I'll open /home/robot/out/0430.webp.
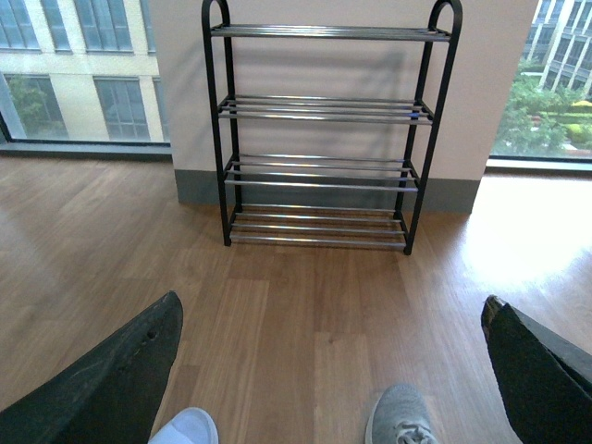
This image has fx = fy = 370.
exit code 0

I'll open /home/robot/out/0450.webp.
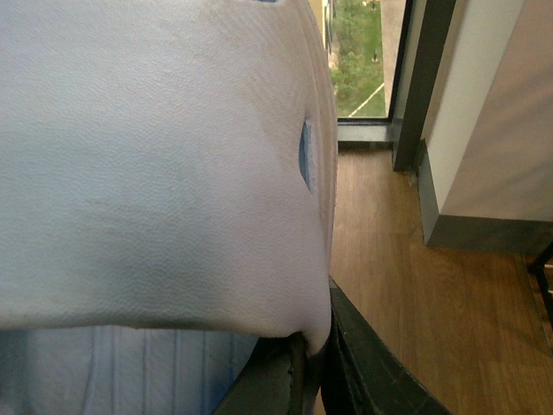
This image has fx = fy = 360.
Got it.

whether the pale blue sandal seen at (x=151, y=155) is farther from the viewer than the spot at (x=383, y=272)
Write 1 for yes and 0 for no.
0
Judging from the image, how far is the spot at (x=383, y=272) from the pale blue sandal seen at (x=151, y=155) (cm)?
75.2
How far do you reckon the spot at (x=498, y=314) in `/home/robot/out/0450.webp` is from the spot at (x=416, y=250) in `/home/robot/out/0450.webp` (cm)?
19.3
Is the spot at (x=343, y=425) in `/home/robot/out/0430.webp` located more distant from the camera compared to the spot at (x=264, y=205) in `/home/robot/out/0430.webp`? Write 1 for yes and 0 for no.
0
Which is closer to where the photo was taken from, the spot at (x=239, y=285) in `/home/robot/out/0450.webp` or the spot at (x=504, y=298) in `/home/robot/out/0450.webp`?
spot at (x=239, y=285) in `/home/robot/out/0450.webp`
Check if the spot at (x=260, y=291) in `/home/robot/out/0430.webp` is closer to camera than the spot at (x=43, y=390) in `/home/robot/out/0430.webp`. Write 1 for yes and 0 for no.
0
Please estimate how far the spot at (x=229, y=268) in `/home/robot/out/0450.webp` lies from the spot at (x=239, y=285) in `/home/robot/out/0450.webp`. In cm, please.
0.4
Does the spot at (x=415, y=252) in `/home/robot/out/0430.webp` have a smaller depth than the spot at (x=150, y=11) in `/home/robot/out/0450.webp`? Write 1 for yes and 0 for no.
0
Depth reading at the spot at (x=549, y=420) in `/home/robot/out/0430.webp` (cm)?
7.6
